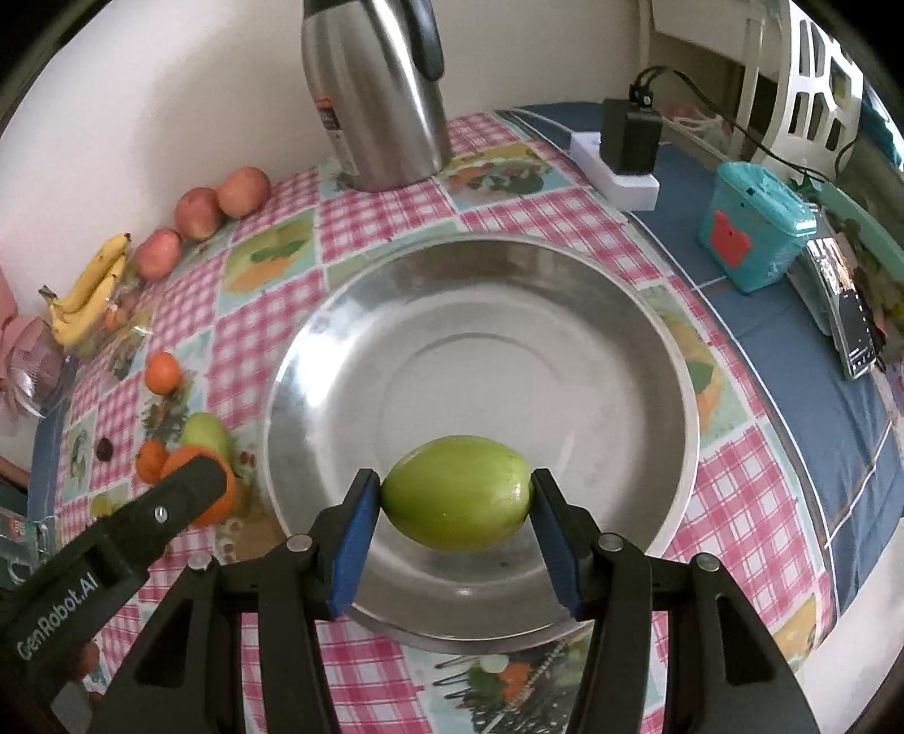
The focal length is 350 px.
the depth move for the metal tray located at (516, 343) to reach the green fruit located at (459, 493), relative to the camera, is closer
Vertical direction in the photo, the green fruit located at (459, 493) to the orange located at (161, 368): up.
Looking at the image, the metal tray located at (516, 343) is positioned relative to the green fruit located at (459, 493) in this vertical direction: up.
Pushing the orange located at (161, 368) to the green fruit located at (459, 493) moves it, in depth from the camera, closer
In this picture, the metal tray located at (516, 343) is positioned, with respect to the orange located at (161, 368), to the right.
